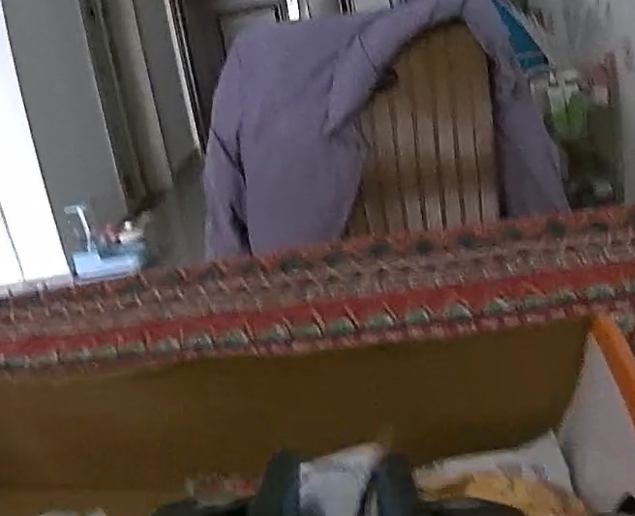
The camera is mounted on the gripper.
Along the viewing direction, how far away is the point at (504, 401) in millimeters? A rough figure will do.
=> 287 millimetres.
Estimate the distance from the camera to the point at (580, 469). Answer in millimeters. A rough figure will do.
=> 258 millimetres.
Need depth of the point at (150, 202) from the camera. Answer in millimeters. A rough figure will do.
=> 3874 millimetres.
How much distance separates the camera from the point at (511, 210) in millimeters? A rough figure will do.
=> 1134 millimetres.
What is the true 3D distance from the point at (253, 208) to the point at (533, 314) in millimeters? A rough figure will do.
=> 793 millimetres.
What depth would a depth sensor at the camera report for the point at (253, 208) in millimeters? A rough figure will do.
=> 1179 millimetres.
